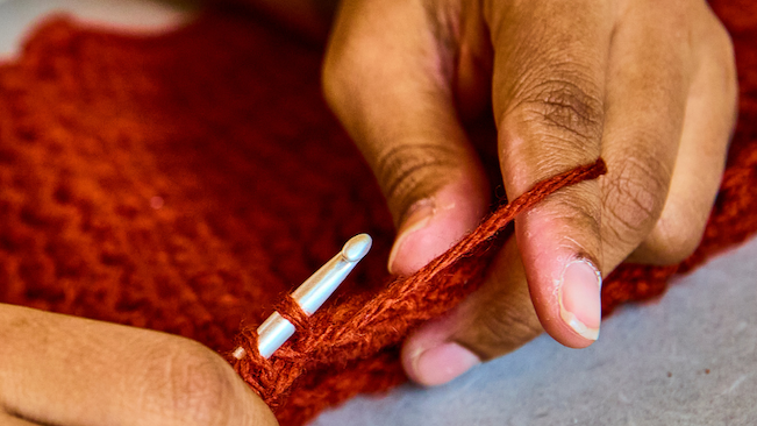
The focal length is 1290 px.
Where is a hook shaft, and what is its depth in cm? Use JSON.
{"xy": [311, 295], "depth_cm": 23.1}
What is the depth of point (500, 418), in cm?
25.7
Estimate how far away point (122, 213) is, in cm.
30.5
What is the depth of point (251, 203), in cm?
30.9
